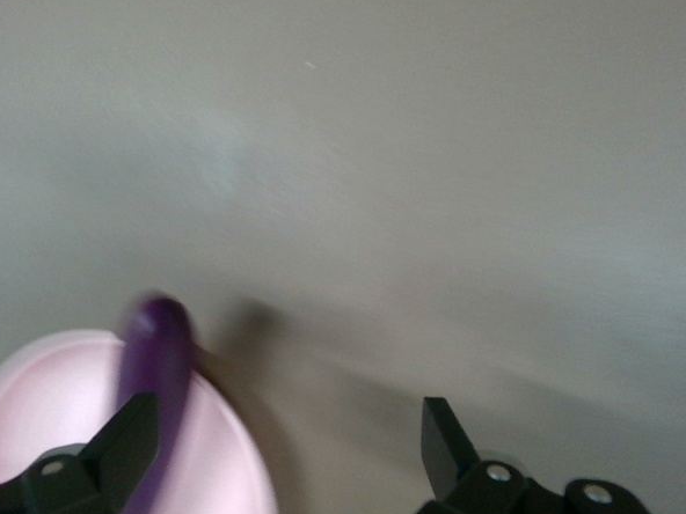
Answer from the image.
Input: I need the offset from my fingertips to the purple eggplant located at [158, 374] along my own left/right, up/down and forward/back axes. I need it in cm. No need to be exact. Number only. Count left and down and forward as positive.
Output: [5, -1, 1]
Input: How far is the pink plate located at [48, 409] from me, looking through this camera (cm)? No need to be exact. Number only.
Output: 28
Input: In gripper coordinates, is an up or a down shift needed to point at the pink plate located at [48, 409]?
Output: down
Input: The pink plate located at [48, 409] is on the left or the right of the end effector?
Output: left
